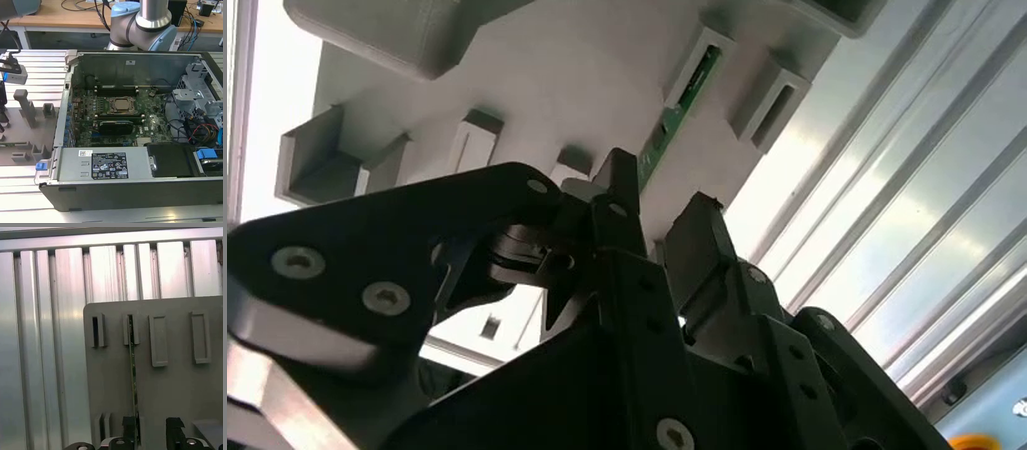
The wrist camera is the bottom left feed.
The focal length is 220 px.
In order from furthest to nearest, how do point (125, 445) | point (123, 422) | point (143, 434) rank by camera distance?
point (143, 434), point (123, 422), point (125, 445)

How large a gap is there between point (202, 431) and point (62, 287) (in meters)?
0.22

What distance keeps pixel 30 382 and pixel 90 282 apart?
13.5 cm

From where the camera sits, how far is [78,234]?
0.27m

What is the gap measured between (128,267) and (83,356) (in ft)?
0.38

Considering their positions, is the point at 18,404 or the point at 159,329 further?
the point at 18,404

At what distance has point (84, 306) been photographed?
0.26 m

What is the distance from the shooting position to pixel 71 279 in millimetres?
262

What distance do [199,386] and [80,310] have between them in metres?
0.16

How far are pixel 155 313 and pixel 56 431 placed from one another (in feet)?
0.58

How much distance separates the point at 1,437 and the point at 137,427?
0.16 metres

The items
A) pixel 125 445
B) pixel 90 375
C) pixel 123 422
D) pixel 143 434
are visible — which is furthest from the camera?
pixel 90 375

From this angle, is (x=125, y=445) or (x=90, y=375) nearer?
(x=125, y=445)

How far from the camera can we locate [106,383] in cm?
24.8

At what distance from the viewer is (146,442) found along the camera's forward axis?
24.4 cm

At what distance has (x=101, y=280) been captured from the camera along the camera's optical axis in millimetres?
259

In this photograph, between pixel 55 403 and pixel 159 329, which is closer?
pixel 159 329

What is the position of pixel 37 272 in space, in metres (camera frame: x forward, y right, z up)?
(0.266, -0.086, 0.077)

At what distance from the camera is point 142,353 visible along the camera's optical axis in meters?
0.24

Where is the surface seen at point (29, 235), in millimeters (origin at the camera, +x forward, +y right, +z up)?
(266, -95, 120)

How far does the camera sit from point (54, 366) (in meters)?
0.26

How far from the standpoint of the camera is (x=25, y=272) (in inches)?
10.48

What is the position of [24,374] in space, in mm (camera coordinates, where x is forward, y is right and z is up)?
(264, -100, -42)
